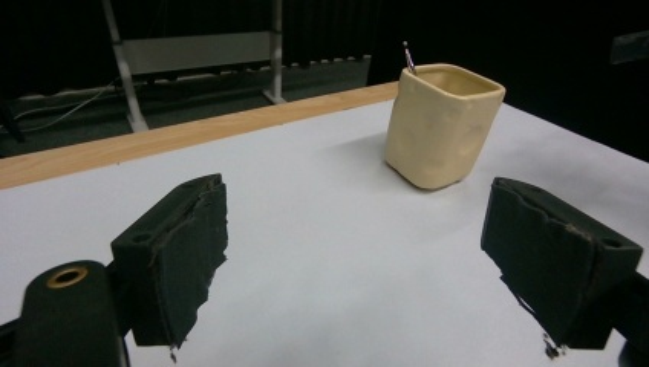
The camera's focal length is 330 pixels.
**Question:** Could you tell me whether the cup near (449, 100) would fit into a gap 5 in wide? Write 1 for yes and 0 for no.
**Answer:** 1

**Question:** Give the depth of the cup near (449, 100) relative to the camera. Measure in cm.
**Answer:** 29.4

